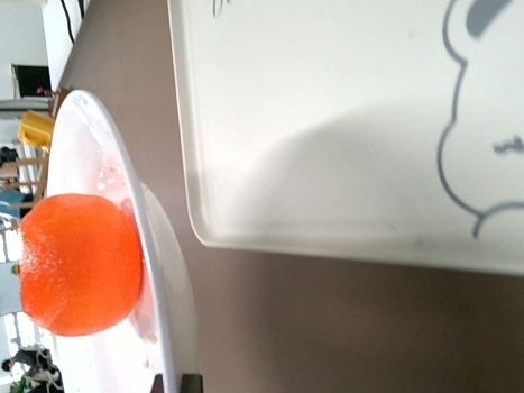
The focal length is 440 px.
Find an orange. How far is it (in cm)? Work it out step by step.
Pixel: (81, 263)
Edge pixels: (80, 194), (80, 335)
Size in the image = 335 - 194 = 141 px
True size: about 6.4 cm
Depth = focal length * true size / size in the image = 440 * 6.4 / 141 = 20.0 cm
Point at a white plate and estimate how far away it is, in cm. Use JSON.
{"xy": [111, 365], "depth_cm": 25.0}
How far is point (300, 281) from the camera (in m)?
0.281
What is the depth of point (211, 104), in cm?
36.0
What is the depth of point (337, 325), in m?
0.254
